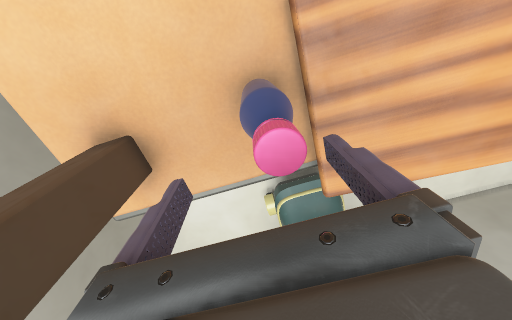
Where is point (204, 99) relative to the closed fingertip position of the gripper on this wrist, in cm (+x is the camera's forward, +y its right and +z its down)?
(9.0, -6.3, -8.2)

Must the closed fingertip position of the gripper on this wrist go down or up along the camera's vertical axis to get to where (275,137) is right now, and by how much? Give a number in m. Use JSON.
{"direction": "up", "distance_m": 0.017}

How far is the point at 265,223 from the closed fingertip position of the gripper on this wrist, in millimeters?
1338

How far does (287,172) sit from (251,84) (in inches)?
5.09

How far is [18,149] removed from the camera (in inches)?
29.35

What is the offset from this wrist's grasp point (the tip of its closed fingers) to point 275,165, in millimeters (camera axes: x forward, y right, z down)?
(-57, 11, -4)

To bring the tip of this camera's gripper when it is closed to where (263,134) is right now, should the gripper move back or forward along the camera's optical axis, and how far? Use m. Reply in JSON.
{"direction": "back", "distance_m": 0.064}

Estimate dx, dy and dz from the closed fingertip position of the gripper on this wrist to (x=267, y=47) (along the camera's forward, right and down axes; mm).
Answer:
(68, 14, -134)

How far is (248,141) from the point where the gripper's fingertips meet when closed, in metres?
0.123

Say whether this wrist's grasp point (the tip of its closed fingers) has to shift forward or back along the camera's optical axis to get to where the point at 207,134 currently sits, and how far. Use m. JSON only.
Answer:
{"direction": "forward", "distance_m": 0.111}

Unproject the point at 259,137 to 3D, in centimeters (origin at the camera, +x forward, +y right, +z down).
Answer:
(9.0, 0.2, -1.0)

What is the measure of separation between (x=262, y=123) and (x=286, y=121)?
0.041 ft

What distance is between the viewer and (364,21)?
0.195 metres

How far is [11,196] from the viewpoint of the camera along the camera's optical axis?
0.505 feet

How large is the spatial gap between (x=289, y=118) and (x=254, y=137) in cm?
3.5

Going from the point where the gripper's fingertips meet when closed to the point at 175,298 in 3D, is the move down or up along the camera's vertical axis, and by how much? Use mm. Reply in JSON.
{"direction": "down", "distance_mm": 31}

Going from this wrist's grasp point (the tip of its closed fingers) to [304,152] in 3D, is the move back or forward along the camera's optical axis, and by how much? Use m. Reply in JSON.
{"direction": "back", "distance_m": 0.060}

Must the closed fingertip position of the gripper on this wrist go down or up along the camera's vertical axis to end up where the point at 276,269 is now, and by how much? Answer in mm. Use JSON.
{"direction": "down", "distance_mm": 22}

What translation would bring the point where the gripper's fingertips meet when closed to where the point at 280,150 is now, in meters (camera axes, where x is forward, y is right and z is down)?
(-0.061, 0.013, -0.011)

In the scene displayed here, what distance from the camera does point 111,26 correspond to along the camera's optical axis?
0.206 m
